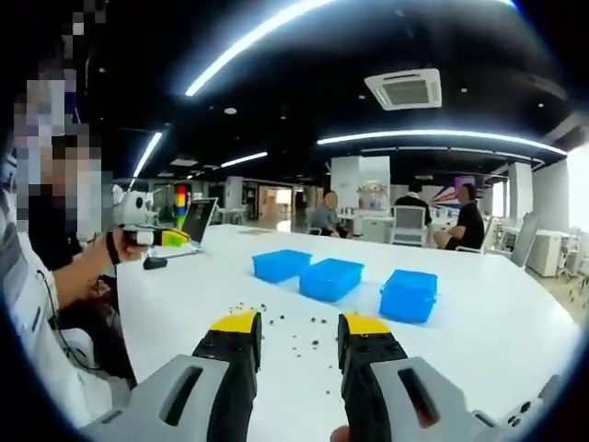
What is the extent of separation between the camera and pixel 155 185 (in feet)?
15.445

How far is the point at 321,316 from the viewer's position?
36.1 centimetres

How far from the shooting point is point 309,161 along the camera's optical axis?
4815mm

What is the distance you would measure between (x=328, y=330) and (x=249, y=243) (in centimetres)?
83.0

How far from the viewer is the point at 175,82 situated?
71.66 inches

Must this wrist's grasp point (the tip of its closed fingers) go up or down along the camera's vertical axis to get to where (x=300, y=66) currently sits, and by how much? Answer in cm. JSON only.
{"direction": "up", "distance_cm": 200.3}

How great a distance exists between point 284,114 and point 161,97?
2253mm

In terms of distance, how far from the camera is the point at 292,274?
22.87 inches

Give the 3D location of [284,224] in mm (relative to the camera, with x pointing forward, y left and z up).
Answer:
(4512, 314, -28)

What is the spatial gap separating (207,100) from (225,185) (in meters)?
2.636

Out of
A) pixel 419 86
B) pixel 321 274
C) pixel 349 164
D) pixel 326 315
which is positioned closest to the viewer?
pixel 326 315

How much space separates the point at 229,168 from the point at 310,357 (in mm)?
5296

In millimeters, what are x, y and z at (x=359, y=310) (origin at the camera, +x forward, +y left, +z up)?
(376, -132, -190)

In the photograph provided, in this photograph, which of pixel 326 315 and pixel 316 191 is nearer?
pixel 326 315

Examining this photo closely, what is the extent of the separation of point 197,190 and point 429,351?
5848 millimetres

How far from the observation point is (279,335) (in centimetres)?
29.5

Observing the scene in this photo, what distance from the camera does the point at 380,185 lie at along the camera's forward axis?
3.870 metres

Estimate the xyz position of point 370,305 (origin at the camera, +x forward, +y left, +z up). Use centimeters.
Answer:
(39.6, -16.5, -18.9)

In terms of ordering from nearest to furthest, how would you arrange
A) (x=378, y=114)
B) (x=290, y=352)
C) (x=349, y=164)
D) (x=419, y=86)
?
(x=290, y=352) < (x=419, y=86) < (x=378, y=114) < (x=349, y=164)

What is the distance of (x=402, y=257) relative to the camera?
0.778 m

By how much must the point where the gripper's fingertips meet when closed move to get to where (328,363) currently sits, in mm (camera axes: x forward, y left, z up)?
(98, -32, -148)

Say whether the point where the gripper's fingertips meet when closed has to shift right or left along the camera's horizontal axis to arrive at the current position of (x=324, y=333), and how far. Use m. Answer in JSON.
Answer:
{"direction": "right", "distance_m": 0.035}

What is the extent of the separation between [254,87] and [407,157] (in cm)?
438.5

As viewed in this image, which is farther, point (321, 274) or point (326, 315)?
point (321, 274)

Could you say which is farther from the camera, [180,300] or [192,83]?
[192,83]

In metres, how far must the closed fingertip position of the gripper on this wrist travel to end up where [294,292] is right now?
0.371

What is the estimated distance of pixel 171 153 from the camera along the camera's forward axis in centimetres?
439.5
